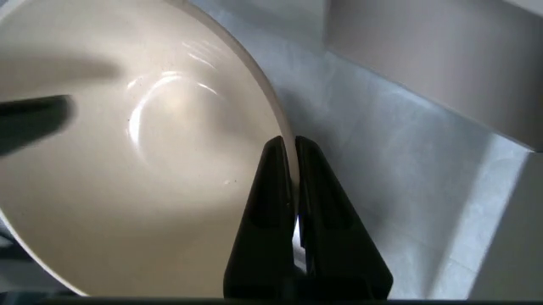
The surface at (359, 194) sits 62.2 cm from the camera.
Of the surface at (473, 144) and the surface at (497, 122), the more remote from the camera is the surface at (473, 144).
Behind the surface at (478, 32), at a greater camera distance, sits the surface at (421, 288), by 16.4 cm.
Along the camera's viewing axis, the surface at (394, 134) is 59.5 cm out.
